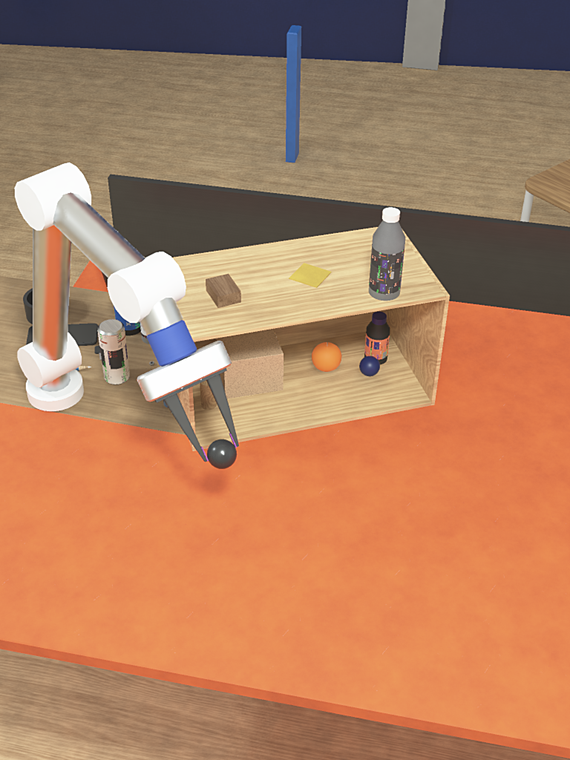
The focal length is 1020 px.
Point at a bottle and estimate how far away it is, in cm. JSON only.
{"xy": [387, 257], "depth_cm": 180.7}
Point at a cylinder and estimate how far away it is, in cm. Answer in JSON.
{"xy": [206, 396], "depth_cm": 200.1}
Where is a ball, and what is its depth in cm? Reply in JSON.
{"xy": [369, 366], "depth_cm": 207.9}
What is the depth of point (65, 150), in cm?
435.3
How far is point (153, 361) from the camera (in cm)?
215.2
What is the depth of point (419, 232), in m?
2.431
